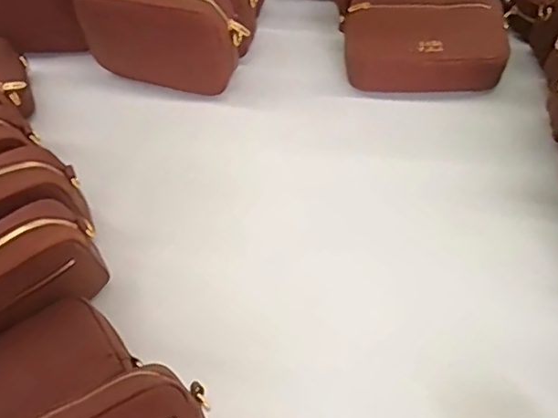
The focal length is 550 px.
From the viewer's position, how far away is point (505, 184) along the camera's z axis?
1.932 ft

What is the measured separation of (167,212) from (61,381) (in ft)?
0.72

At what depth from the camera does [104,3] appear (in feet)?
2.07

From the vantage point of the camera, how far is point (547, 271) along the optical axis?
1.798ft

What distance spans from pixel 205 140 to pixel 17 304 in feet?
0.95

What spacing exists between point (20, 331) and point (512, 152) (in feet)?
1.74

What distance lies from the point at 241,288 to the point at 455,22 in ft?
1.29

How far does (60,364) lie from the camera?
0.48 m

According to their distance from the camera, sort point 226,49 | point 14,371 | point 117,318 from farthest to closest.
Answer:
point 226,49 → point 117,318 → point 14,371

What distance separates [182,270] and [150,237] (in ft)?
0.18

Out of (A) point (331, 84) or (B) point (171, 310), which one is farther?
(A) point (331, 84)

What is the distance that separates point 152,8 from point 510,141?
1.406 ft

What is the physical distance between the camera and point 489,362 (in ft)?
1.79

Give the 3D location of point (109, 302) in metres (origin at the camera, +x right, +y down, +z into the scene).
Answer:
(-0.176, 0.097, 0.567)

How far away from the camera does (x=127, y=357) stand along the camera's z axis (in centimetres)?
49.0

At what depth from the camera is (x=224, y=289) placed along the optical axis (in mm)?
582

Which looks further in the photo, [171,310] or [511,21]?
[511,21]

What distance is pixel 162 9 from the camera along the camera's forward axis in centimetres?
61.4

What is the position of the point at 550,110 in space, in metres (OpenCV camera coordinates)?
(0.296, -0.107, 0.592)

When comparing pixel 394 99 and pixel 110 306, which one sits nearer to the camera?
pixel 110 306

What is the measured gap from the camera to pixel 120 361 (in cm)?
48.4

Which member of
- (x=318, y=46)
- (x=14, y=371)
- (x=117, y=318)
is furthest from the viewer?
(x=318, y=46)

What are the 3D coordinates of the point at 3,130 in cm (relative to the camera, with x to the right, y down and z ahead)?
(-26.7, -7.6, 52.9)
